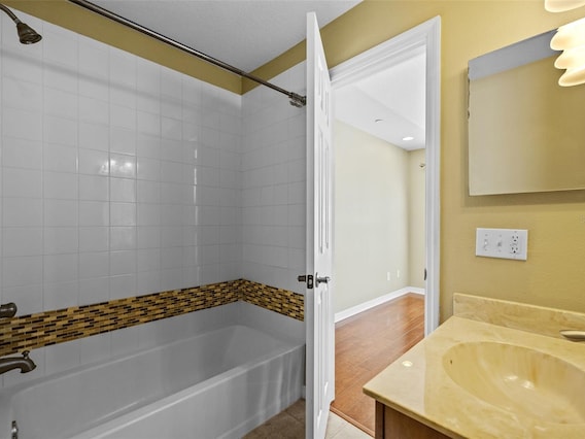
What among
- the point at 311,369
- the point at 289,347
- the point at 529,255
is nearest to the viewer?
the point at 529,255

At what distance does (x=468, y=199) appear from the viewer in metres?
1.25

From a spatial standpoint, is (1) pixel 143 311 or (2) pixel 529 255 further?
(1) pixel 143 311

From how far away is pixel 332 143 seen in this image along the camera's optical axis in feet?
6.41

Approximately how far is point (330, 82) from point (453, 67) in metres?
0.76

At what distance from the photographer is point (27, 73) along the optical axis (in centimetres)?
154

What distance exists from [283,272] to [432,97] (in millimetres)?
1463

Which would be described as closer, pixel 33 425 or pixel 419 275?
pixel 33 425

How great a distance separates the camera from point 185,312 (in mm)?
2177

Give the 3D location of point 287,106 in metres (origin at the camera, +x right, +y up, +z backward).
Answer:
(-0.04, 0.84, -2.17)

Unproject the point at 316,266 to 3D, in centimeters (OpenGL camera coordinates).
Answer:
(12, -23, -142)

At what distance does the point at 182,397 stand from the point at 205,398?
5.2 inches

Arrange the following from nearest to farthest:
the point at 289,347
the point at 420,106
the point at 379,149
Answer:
the point at 289,347, the point at 420,106, the point at 379,149

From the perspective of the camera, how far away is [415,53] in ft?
4.92

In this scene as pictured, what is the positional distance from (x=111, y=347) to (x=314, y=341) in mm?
1336

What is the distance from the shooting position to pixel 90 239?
5.73 feet

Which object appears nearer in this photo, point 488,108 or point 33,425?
point 488,108

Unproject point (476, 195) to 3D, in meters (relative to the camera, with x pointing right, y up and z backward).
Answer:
(0.76, 0.10, -1.22)

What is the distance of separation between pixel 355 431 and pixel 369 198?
298cm

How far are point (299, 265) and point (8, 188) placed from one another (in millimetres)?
1709

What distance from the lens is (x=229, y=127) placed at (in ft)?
8.10

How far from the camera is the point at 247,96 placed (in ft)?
8.22

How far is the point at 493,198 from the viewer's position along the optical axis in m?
1.18
